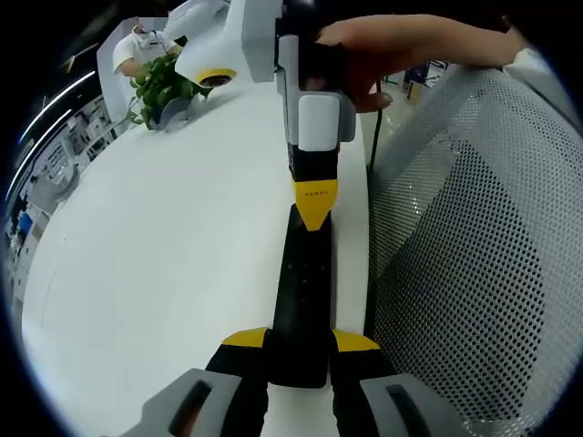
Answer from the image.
From the camera, how far is the spot at [168, 353]? Answer: The depth is 10.2 centimeters.
How far back from the lens is the spot at [170, 245]? Answer: 16.4 centimeters, roughly.
Estimate the distance between the camera and the spot at [202, 299]. Answer: Depth: 13.3 centimeters.
Is the spot at [290, 199] nearer to the camera than the spot at [347, 303], or the other way round? Answer: I'd say the spot at [347, 303].
Tell me if the spot at [341, 193] is beyond 30 centimeters from the camera. True or false? Answer: false
From this vantage point, how far off is the spot at [359, 231]? Answer: It's roughly 16.7 centimeters from the lens.
